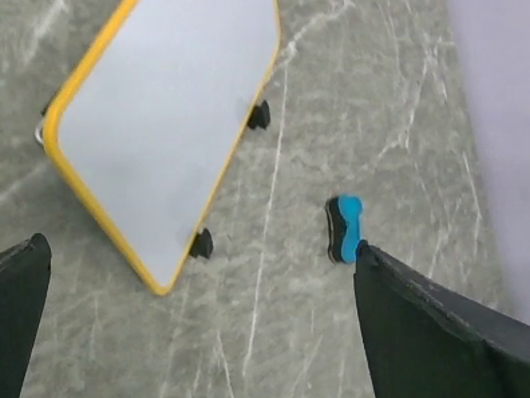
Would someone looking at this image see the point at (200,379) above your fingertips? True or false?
False
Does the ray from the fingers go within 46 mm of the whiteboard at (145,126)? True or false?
False
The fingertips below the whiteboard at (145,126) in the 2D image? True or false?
True
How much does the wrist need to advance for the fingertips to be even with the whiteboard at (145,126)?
162 mm
